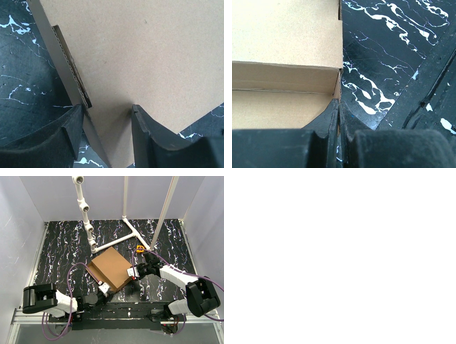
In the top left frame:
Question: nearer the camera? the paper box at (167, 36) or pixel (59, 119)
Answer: pixel (59, 119)

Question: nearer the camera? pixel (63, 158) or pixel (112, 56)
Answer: pixel (63, 158)

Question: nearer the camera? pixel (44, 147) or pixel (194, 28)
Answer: pixel (44, 147)

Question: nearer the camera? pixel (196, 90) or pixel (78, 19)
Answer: pixel (78, 19)

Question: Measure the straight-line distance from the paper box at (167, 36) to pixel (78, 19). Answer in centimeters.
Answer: 7

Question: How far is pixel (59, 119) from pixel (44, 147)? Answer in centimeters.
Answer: 4

